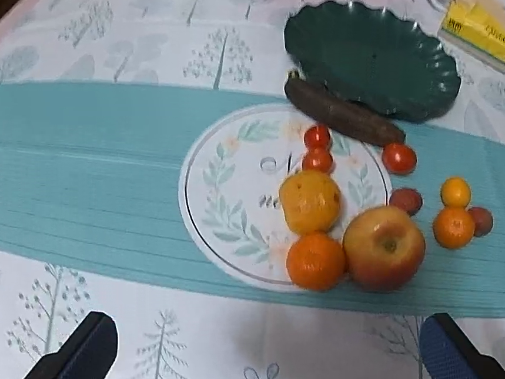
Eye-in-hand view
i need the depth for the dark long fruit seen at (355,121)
13.9 inches.
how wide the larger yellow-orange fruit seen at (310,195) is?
1.9 inches.
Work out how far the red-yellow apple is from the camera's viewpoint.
10.4 inches.
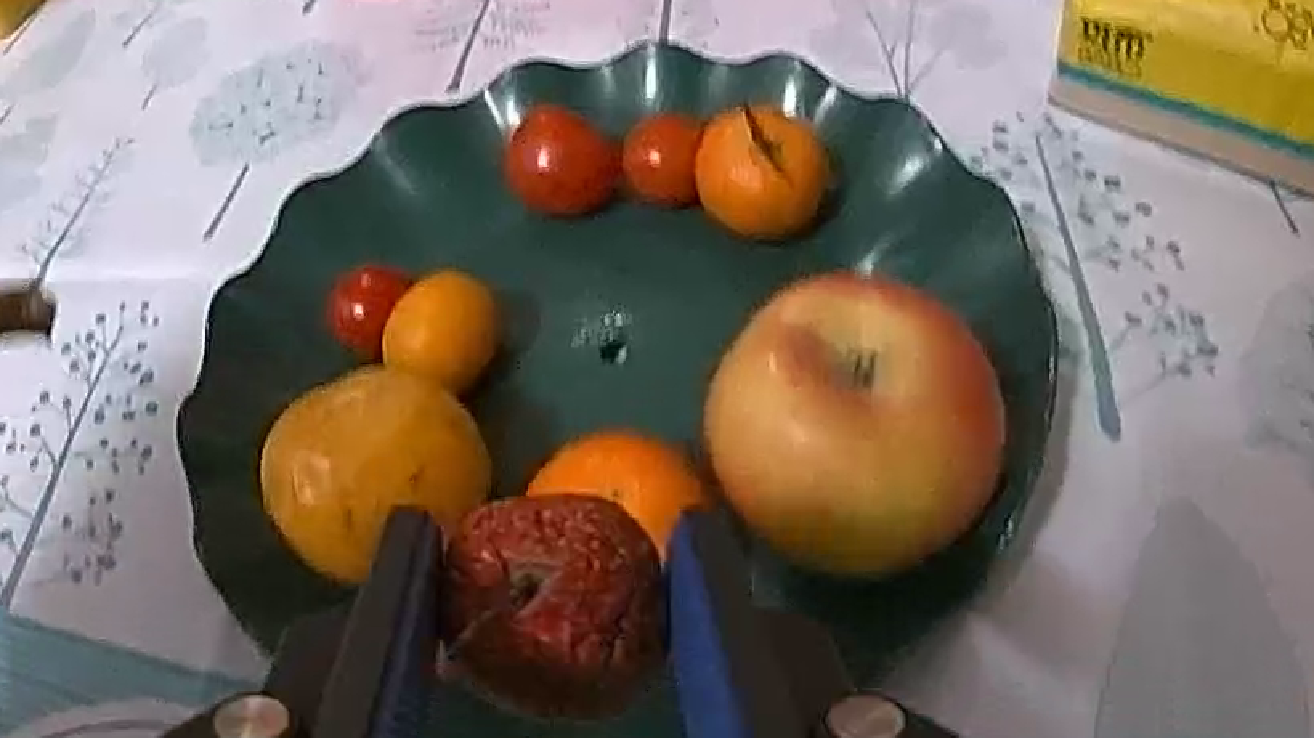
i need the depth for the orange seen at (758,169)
10.9 inches.
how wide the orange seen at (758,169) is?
1.5 inches.
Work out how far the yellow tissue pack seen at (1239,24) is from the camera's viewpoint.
9.8 inches.
